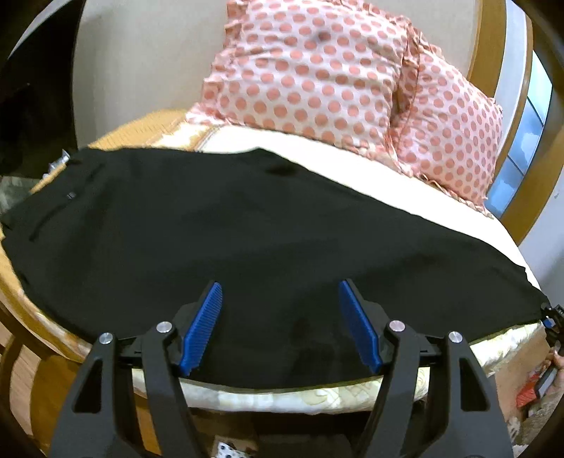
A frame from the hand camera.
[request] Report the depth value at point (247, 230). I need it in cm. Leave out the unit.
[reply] 17.9
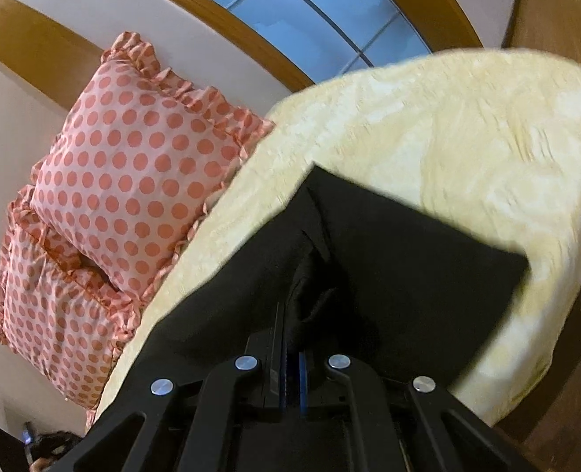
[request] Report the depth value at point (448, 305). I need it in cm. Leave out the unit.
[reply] 8.6
